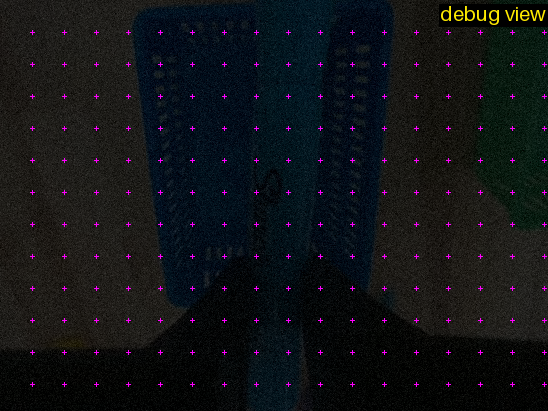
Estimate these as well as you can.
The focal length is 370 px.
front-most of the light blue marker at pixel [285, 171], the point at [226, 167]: the light blue marker at pixel [285, 171]
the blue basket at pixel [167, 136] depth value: 19.2 centimetres
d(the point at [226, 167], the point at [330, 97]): 7.7 centimetres
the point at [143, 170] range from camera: 23.6 centimetres
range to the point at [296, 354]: 9.4 centimetres
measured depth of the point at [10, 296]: 25.7 centimetres
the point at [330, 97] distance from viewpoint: 22.8 centimetres
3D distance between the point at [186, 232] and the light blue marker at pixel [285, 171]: 16.0 centimetres
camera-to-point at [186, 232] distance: 23.0 centimetres
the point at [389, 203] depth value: 26.5 centimetres
